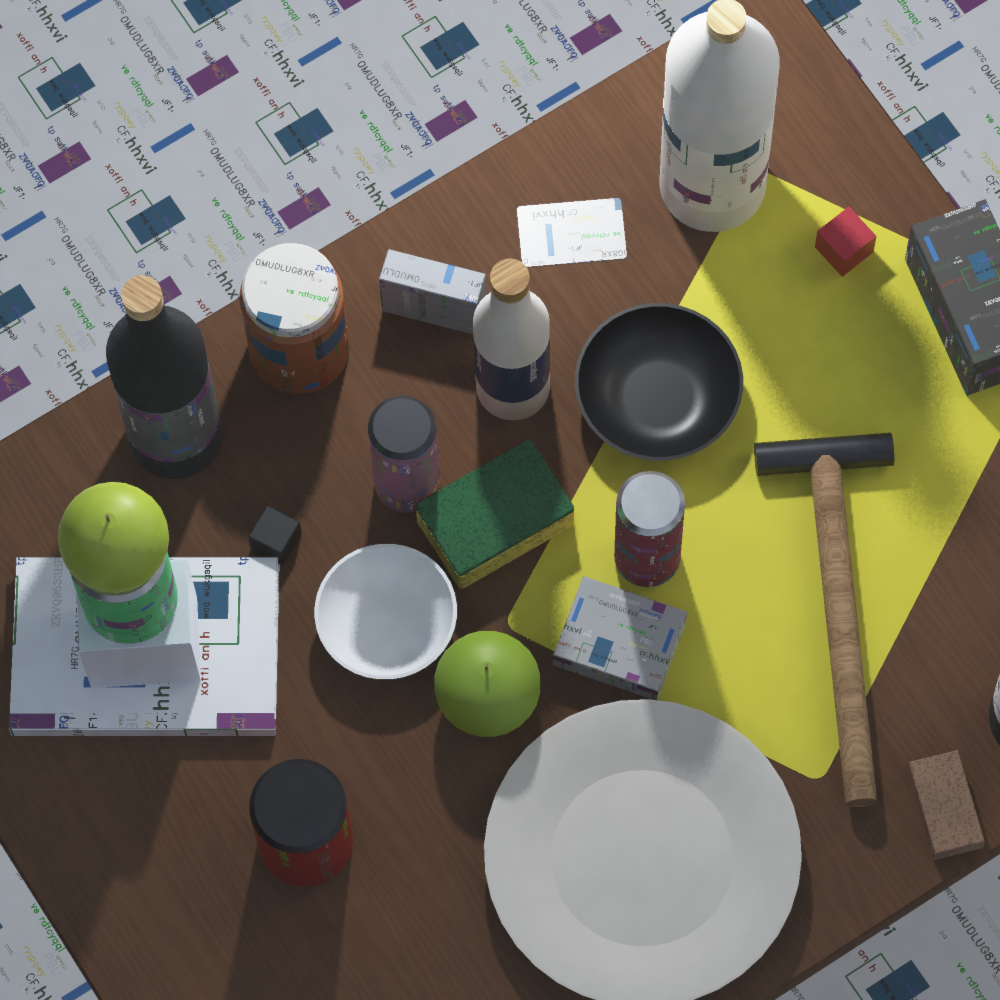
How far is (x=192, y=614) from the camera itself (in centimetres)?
332.2

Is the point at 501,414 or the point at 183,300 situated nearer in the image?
the point at 501,414

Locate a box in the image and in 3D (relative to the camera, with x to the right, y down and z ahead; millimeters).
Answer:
(430,291), at (-56, -167, 3423)

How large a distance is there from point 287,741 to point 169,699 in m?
0.10

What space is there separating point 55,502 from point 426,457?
1.059 feet

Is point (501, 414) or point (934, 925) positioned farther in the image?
point (934, 925)

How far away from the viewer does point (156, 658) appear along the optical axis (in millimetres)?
3308

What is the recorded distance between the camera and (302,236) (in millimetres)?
4383

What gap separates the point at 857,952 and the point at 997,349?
0.92 m

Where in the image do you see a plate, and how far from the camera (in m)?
(642, 852), 3.333 m

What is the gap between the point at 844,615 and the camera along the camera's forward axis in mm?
3372

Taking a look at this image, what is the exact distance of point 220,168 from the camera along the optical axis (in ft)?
14.47

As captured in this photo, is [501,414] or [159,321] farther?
[501,414]

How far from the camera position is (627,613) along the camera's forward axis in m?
3.37

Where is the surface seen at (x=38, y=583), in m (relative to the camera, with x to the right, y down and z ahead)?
(-0.367, 0.066, 3.399)

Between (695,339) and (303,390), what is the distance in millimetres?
320

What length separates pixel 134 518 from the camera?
312.1 cm

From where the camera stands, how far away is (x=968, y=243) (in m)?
3.43

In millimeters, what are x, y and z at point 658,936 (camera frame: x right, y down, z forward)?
(123, 338, 3310)
